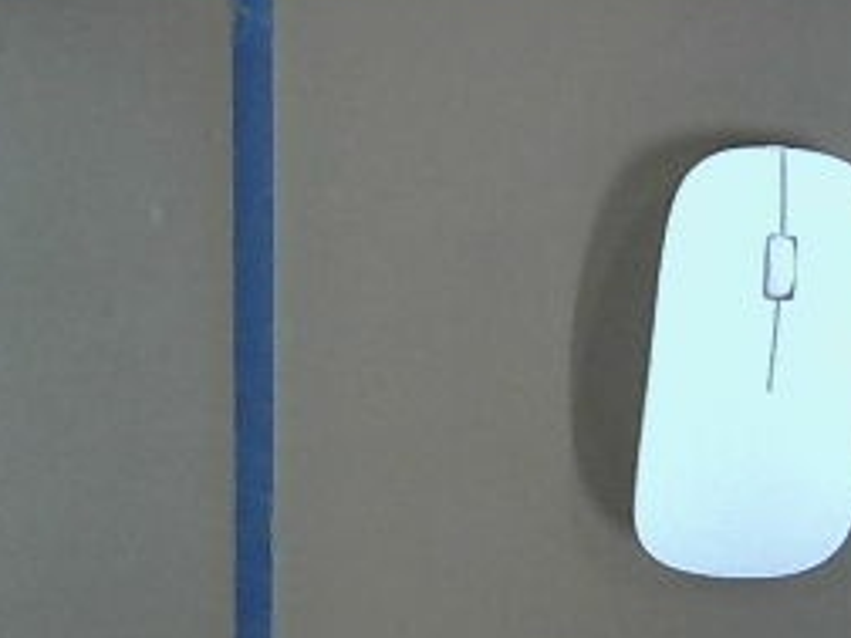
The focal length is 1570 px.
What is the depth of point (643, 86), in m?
0.388
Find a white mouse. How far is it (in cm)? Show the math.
Pixel: (775, 275)
Opposite edges: (743, 576), (791, 150)
Apparent size = sqrt((791 - 743)**2 + (576 - 150)**2) = 429 px
Actual size ~ 11.0 cm
Depth = focal length * actual size / apparent size = 1570 * 11.0 / 429 = 40.3 cm
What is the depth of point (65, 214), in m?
0.390
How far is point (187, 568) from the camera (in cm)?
41.2
